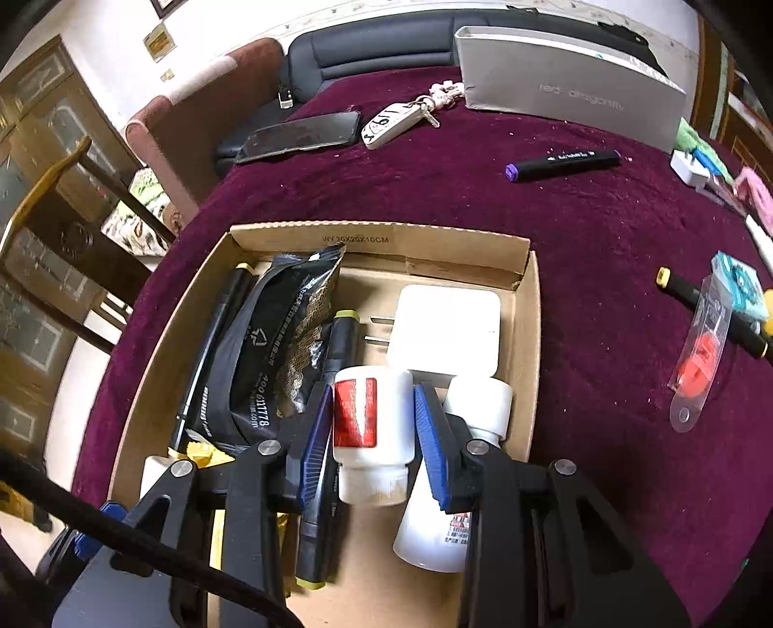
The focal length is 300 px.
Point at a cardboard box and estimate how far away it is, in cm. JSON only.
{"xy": [526, 309], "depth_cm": 12.5}
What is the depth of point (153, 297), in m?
0.230
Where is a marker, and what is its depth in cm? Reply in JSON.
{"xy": [314, 527], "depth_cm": 10.4}
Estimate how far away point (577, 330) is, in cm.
13.6
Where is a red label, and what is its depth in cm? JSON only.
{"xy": [372, 429], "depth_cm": 10.2}
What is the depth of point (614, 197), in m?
0.171
